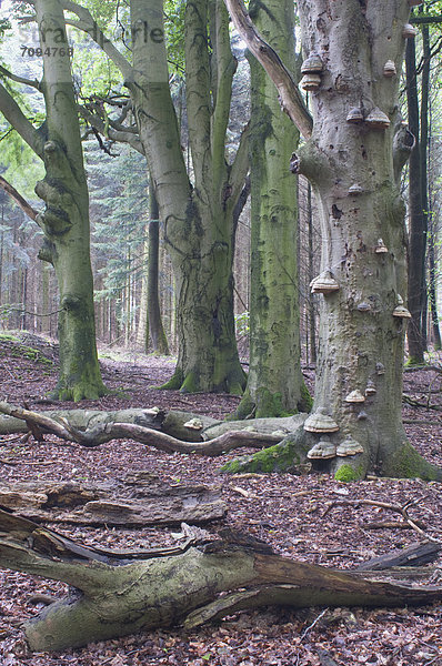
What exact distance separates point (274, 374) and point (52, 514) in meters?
3.81

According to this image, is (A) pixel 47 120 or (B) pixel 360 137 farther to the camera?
(A) pixel 47 120

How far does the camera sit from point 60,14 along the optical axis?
893 centimetres

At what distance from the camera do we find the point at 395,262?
13.6 ft

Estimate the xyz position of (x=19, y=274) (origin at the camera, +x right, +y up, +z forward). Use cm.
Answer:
(-1393, 403, 3772)

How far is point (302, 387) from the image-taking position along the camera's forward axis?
21.7ft

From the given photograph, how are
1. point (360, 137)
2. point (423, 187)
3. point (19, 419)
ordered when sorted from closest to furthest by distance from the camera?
point (360, 137) → point (19, 419) → point (423, 187)

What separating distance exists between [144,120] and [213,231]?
7.32 feet

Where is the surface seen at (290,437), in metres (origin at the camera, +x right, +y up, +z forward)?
(0.56, -0.84, 4.39)

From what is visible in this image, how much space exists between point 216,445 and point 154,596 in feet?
8.99

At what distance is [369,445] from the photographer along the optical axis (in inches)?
161

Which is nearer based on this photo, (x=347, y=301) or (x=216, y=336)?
(x=347, y=301)

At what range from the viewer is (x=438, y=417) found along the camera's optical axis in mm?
7328

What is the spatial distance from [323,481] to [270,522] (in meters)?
0.79

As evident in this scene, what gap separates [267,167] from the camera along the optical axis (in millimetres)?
6785

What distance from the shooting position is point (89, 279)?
8500 mm

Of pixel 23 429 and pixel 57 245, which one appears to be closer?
pixel 23 429

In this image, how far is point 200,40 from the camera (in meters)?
9.83

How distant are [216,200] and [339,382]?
608cm

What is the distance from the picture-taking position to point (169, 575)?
83.7 inches

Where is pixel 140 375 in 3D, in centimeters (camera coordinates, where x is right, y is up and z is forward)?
(-172, -92, 1169)

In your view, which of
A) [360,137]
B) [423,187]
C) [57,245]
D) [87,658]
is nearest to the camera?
[87,658]

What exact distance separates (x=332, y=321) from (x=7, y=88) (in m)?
10.8
